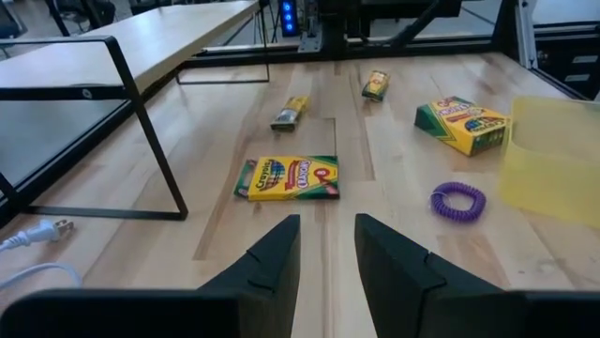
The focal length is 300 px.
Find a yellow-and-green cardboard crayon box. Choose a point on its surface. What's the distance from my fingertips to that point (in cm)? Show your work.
Where the fingertips would meet: pixel (330, 225), depth ≈ 11.0 cm
Yellow-and-green cardboard crayon box: pixel (467, 126), depth ≈ 37.2 cm
Ahead = object depth - fingertip depth = 37.2 - 11.0 = 26.2 cm
Right of the fingertips ≈ 19.3 cm
Down from the fingertips ≈ -7.5 cm
Straight-line distance = sqrt(ahead^2 + right^2 + down^2) = sqrt(26.2^2 + 19.3^2 + (-7.5)^2) = 33.4 cm
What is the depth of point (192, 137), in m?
0.457
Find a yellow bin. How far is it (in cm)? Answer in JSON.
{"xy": [550, 163], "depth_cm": 25.0}
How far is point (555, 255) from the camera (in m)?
0.248
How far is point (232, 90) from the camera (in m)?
0.598
